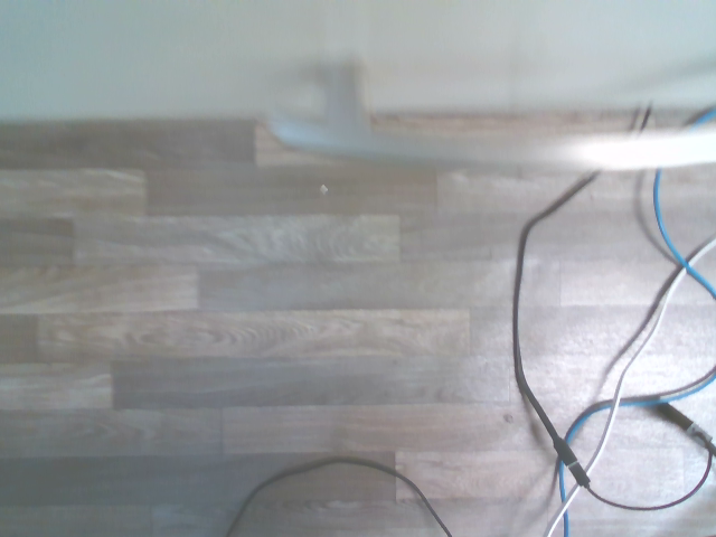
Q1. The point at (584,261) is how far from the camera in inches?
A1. 36.2

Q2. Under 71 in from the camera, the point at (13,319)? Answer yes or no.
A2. yes

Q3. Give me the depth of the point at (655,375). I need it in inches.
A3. 36.4

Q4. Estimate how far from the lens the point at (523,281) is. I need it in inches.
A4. 36.2

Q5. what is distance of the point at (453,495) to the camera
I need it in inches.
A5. 36.7

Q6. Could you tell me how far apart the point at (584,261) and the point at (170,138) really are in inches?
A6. 22.8

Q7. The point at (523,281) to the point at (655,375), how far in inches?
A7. 8.6

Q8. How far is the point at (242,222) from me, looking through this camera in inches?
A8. 36.0

